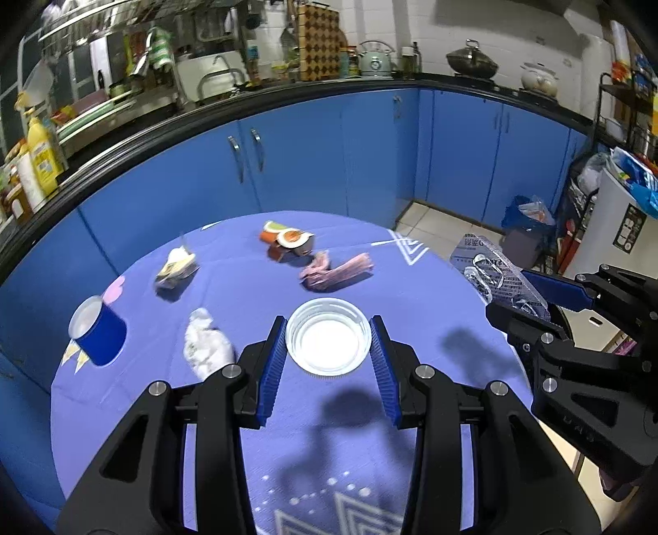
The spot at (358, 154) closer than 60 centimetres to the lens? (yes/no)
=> no
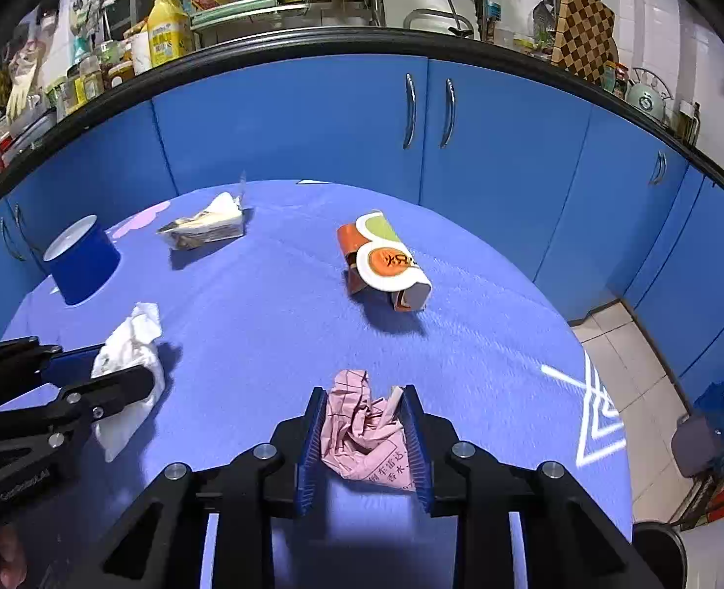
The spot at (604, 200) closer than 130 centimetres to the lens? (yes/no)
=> yes
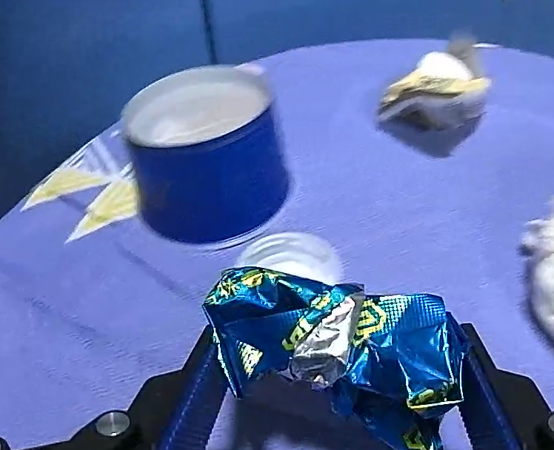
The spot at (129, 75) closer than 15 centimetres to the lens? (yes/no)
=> no
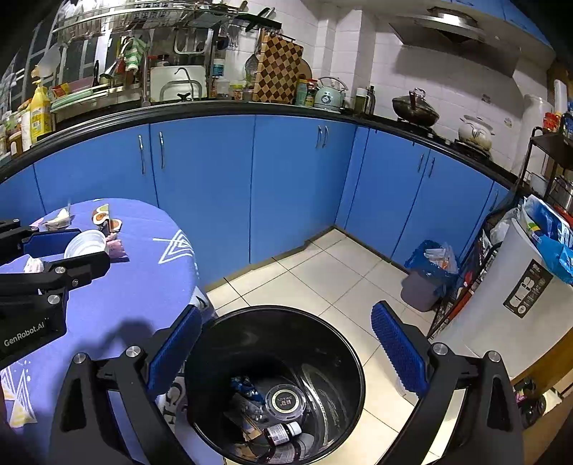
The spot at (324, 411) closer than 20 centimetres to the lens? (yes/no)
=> no
